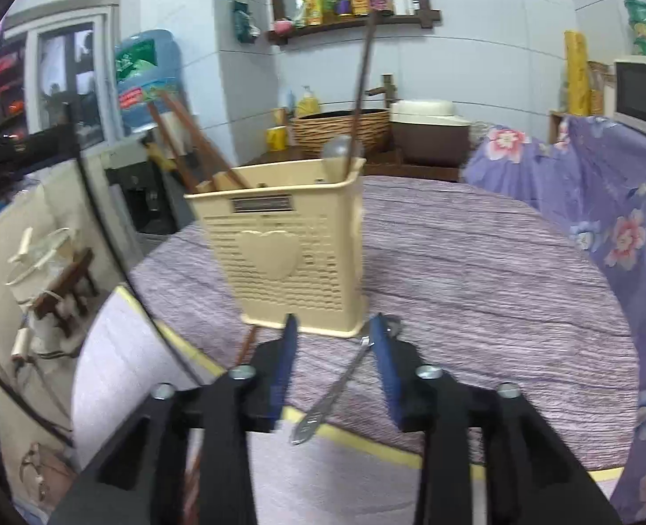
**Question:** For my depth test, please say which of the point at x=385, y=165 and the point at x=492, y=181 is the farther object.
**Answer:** point at x=385, y=165

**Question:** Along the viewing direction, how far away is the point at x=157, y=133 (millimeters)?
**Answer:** 744

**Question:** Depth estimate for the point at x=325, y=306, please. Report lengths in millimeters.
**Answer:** 245

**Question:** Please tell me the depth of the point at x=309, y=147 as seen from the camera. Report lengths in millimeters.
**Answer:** 856

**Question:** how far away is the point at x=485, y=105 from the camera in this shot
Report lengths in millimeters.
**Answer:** 857

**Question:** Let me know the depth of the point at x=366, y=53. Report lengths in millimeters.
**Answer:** 136

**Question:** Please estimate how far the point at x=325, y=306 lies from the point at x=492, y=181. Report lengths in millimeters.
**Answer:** 635

